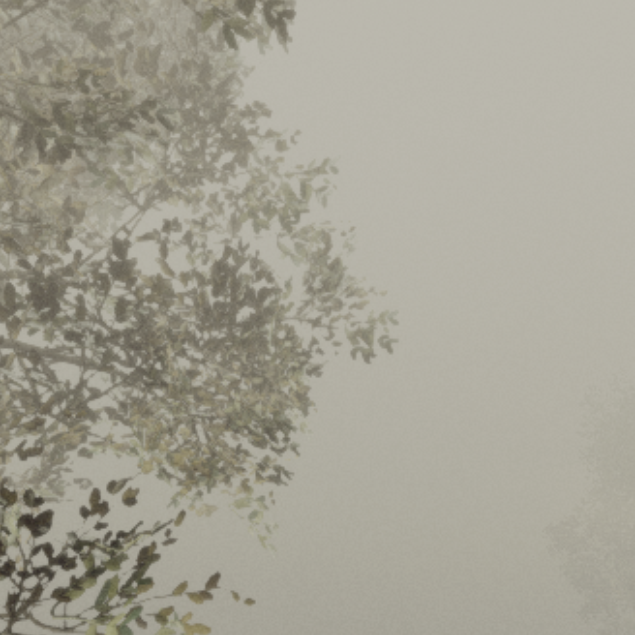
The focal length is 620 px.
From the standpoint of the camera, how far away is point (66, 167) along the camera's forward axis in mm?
11770

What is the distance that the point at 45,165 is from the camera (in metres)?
7.44

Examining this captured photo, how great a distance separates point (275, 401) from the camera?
8.83 metres

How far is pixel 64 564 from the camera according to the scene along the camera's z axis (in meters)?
5.04

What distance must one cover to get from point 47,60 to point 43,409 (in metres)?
4.03

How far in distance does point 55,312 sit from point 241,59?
3843 millimetres

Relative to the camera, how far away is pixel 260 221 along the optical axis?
770cm

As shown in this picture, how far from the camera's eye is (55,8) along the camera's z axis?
22.4ft

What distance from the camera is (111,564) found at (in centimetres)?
552

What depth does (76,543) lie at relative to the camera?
494cm
